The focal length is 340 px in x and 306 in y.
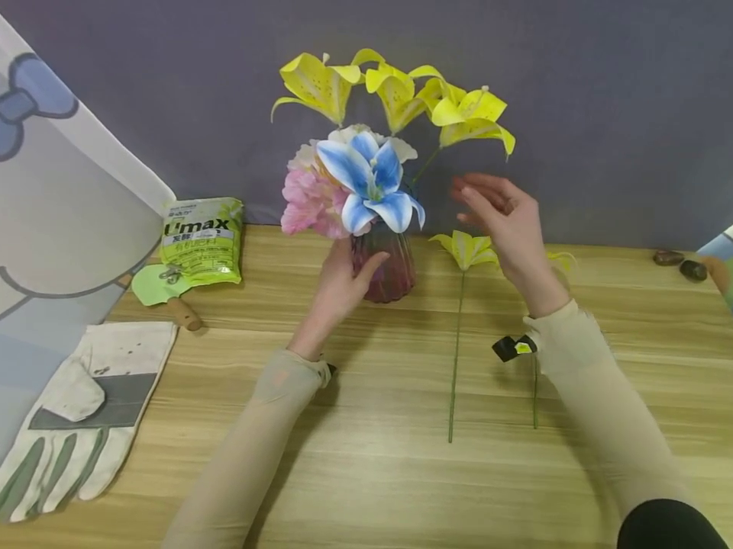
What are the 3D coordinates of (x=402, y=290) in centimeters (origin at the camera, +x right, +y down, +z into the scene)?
(5.6, 2.7, 53.1)

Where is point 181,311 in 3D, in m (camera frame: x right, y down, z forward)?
(-0.279, 0.063, 0.572)

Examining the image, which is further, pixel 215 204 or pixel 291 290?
pixel 215 204

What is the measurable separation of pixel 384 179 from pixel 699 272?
1.918 ft

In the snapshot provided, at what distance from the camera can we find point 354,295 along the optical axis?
1.411 ft

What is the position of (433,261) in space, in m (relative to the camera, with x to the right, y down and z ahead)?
(0.120, -0.025, 0.602)

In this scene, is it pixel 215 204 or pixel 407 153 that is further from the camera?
pixel 215 204

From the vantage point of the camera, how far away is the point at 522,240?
0.345 metres

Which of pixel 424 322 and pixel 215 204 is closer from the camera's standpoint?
pixel 424 322

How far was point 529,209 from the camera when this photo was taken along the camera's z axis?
35.0 centimetres

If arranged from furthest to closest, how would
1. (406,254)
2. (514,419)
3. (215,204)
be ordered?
(215,204), (406,254), (514,419)

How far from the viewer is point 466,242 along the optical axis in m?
0.563

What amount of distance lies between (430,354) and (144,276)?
0.482m

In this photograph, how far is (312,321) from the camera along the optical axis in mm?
415

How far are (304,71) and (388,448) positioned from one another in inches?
18.84

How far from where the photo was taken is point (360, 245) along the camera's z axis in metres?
0.481

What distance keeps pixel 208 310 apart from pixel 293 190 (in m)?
0.321

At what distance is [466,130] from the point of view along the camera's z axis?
0.326 metres

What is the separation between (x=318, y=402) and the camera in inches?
18.88

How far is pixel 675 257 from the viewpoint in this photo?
0.555 meters

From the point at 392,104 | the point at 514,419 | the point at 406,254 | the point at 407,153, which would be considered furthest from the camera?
the point at 406,254

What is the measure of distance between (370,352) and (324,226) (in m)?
0.234

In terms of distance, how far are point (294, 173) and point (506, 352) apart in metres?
0.324
